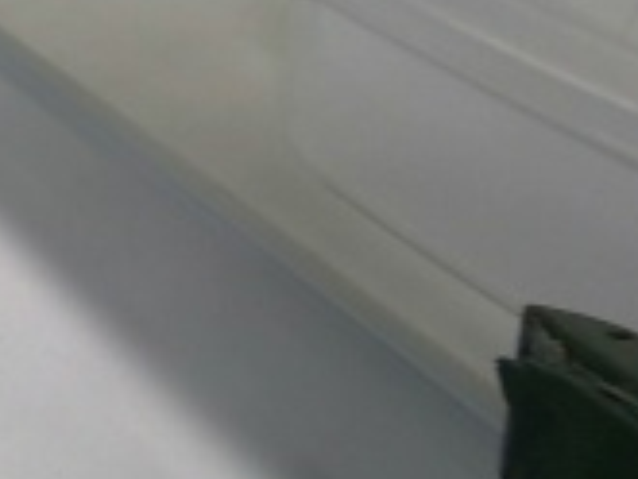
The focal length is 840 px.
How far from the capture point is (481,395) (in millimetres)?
182

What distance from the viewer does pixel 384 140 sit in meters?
0.185

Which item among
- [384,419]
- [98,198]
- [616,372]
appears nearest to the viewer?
[616,372]

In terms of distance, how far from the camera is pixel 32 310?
0.647 feet

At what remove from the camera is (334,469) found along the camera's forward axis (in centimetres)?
17.7

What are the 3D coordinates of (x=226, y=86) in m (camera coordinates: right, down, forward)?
(-0.026, -0.041, 0.233)

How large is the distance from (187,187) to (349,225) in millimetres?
45

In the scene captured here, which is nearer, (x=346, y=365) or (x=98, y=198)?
(x=346, y=365)

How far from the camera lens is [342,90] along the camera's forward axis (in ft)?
0.611

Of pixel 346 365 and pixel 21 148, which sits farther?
pixel 21 148

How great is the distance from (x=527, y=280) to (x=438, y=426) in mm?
36

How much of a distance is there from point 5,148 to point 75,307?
0.063 m

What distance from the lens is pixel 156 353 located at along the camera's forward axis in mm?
192

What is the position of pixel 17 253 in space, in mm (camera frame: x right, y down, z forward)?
(-78, 3, 209)

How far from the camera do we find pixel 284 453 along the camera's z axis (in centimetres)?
17.8

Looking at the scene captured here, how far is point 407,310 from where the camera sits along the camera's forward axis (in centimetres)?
18.8

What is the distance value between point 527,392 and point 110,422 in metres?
0.107

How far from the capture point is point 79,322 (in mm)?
196

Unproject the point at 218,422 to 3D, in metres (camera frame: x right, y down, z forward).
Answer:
(-0.022, 0.040, 0.182)

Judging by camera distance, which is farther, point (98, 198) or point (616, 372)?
point (98, 198)

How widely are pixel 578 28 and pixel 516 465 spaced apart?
0.586ft

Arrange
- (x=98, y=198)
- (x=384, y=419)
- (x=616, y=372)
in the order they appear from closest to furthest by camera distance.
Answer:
(x=616, y=372), (x=384, y=419), (x=98, y=198)

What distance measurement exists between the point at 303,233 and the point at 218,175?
0.028 meters
